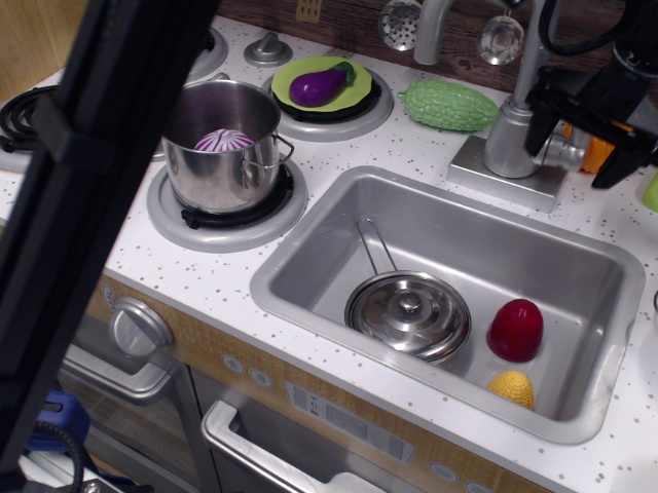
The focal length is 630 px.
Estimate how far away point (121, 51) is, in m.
0.142
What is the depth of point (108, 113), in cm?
14.8
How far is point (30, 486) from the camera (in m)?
0.268
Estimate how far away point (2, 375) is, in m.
0.171
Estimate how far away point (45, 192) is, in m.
0.156
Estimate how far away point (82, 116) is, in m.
0.148
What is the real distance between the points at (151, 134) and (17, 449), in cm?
10.8
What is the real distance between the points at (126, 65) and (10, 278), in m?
0.066
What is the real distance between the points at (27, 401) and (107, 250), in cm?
5.3
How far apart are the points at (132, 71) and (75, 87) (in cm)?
1.6
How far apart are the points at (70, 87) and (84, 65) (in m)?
0.007
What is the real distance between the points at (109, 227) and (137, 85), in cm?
4.0
